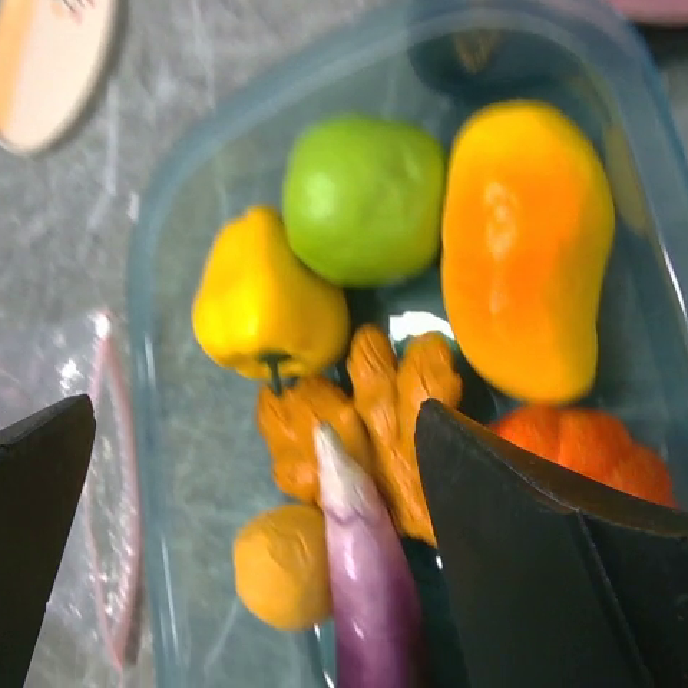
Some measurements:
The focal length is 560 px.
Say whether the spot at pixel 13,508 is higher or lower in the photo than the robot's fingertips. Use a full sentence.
The spot at pixel 13,508 is lower in the photo.

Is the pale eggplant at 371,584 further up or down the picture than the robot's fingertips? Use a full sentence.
The pale eggplant at 371,584 is further down in the picture.

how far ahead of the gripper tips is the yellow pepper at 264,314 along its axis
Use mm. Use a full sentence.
Moving straight along its axis, the tool tip reaches the level of the yellow pepper at 264,314 after 94 millimeters.

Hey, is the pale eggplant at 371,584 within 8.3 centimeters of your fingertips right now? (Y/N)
N.

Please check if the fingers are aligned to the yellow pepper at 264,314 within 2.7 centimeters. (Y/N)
N.

